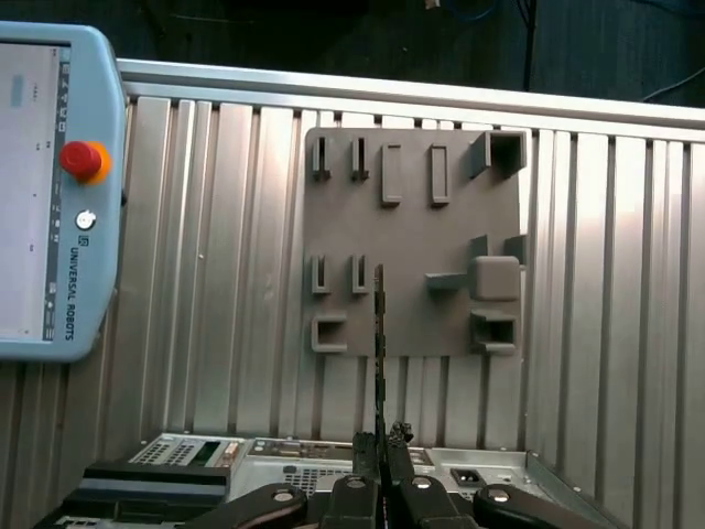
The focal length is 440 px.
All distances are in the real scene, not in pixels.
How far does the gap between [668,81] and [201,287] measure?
1.559 m

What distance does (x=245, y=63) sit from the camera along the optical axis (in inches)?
49.02

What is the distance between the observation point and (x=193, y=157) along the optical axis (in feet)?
1.371

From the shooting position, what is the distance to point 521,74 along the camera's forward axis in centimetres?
127.4

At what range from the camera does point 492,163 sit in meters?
0.425

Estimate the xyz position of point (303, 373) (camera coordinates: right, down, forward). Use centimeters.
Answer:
(-4.5, 9.7, 41.2)

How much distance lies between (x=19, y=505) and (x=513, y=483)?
442 millimetres

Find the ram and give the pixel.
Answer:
(380,343)

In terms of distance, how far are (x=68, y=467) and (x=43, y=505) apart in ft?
0.126

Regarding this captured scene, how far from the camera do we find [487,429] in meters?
0.417

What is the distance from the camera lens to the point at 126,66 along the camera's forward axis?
41.7 centimetres

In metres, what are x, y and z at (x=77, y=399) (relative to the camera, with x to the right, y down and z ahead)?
(-0.254, 0.120, 0.401)

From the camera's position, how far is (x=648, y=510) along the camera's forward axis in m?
0.418

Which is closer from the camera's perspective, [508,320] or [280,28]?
[508,320]

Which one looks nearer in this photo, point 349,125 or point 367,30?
point 349,125

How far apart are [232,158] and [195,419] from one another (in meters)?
0.250

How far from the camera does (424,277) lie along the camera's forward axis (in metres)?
0.416

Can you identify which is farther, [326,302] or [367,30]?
[367,30]
